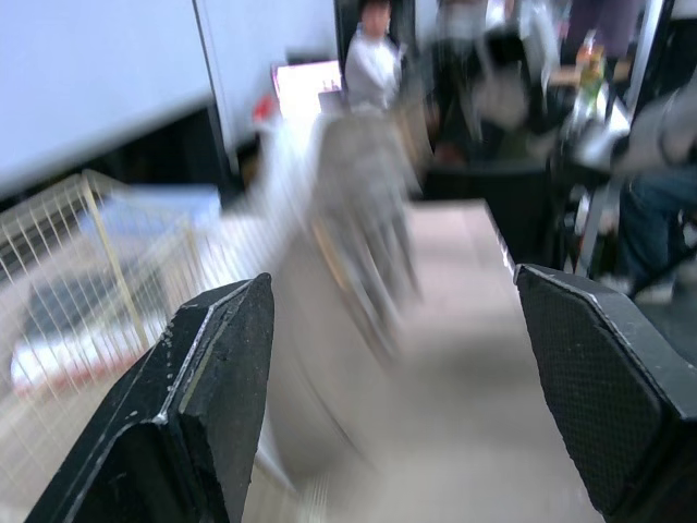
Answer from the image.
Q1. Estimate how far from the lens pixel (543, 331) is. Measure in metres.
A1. It's roughly 0.089 metres from the lens.

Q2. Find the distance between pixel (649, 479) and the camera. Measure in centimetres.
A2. Around 6.1 centimetres.

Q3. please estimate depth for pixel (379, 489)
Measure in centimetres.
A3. 32.3 centimetres from the camera.

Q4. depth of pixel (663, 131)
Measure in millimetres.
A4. It's roughly 371 millimetres from the lens.

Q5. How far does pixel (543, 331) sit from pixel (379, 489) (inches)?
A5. My estimate is 11.2 inches.

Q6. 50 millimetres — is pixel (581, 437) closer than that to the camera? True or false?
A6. False.

